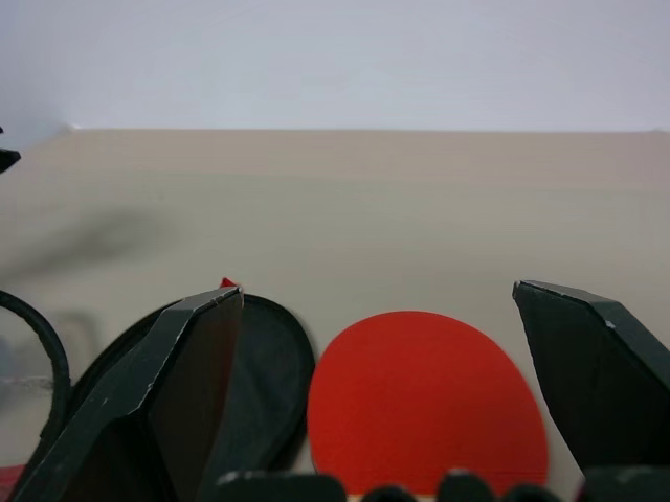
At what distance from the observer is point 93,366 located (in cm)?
30.1

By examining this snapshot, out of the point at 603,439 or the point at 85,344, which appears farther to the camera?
the point at 85,344

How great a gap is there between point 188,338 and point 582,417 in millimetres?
71

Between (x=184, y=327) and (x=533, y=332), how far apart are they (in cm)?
7.4

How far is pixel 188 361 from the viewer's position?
0.068 m

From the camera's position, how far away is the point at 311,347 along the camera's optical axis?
29.9cm

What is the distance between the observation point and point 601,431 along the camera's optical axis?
0.227 ft

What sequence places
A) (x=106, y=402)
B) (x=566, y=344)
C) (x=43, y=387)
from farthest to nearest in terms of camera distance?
(x=43, y=387)
(x=566, y=344)
(x=106, y=402)

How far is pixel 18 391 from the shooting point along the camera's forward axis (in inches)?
11.37

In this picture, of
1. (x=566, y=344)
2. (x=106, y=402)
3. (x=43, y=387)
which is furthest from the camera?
(x=43, y=387)

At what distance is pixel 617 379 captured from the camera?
6.5cm

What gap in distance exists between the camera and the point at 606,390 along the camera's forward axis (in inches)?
2.67

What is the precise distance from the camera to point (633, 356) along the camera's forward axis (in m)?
0.063

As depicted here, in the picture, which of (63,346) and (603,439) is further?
(63,346)

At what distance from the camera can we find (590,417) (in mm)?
72

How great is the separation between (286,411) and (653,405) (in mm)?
224

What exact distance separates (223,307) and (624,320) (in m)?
0.074

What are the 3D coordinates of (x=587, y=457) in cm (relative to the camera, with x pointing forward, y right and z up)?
(7.3, 4.6, -3.7)

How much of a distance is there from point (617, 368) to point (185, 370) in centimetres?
6.9

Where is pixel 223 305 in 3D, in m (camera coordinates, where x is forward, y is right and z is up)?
(0.085, -0.022, -0.011)

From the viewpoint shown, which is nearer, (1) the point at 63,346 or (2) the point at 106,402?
(2) the point at 106,402

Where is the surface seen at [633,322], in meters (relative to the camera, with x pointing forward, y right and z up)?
(0.069, 0.051, -0.012)
